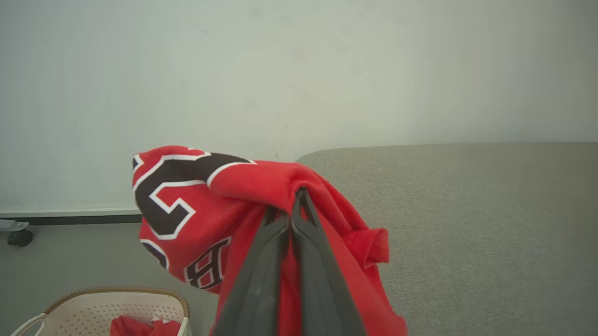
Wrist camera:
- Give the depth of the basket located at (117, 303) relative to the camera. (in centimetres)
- The depth is 46.4 cm.
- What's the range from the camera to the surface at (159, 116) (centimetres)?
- It's roughly 61.0 cm from the lens.
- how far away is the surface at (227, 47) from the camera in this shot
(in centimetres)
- 53.6 cm or so.
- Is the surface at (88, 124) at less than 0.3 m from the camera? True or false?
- False
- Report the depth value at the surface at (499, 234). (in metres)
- 0.293 m, roughly.
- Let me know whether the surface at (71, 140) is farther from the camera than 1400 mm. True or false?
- False
